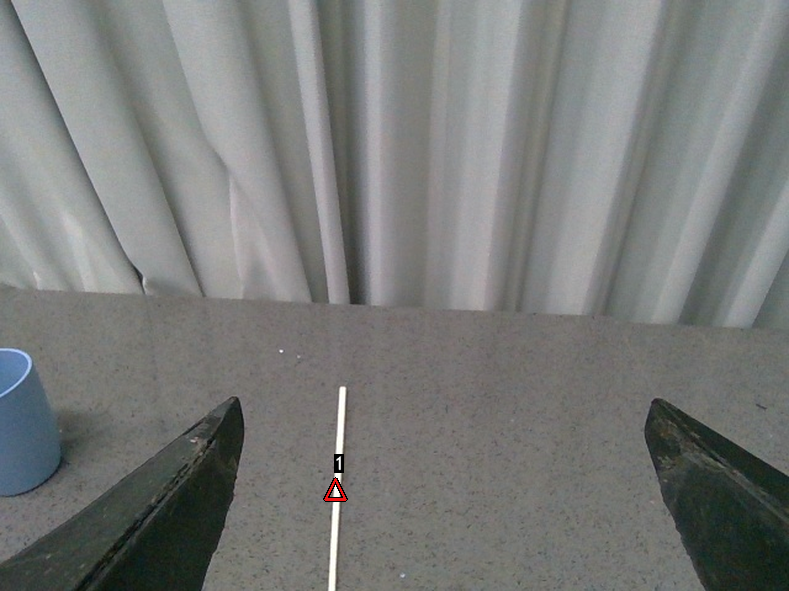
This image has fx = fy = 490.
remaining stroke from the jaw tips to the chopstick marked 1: 0.21 meters.
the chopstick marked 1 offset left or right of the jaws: Left by 0.06 meters.
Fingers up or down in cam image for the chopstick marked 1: Down.
